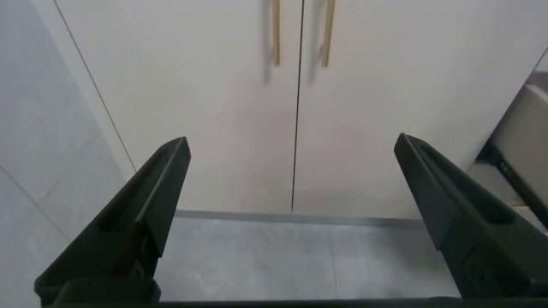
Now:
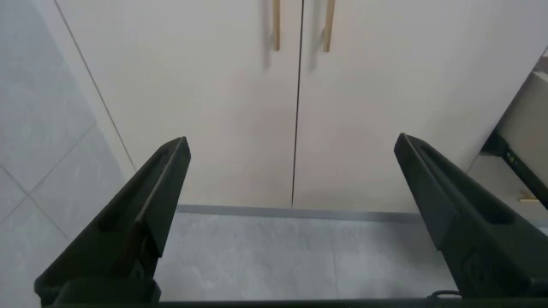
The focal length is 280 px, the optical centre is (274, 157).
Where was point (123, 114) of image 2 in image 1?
[127, 124]
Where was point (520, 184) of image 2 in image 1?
[514, 191]
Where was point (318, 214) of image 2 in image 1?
[317, 219]
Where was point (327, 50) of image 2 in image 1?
[326, 65]
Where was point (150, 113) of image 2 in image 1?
[153, 123]
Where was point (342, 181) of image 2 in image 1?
[340, 188]
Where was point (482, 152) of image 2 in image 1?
[477, 161]
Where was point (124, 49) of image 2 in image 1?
[129, 63]
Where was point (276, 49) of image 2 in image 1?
[277, 63]
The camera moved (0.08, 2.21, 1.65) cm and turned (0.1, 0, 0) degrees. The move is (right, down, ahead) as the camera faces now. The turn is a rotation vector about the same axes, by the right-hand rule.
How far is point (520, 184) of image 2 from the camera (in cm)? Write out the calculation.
Match in image 1: (514, 191)
Lens distortion: small
Corrected for the turn = (514, 191) rotated by (-0.1, 0, 0) degrees = (514, 191)
Shift in y = 191 - 184 = 7 px, too small to triangulate
Depth ≈ 68.3 cm
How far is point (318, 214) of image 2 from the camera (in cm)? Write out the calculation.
Match in image 1: (317, 219)
Lens distortion: small
Corrected for the turn = (317, 219) rotated by (-0.1, 0, 0) degrees = (317, 220)
Shift in y = 220 - 214 = 6 px, too small to triangulate
Depth ≈ 91.8 cm
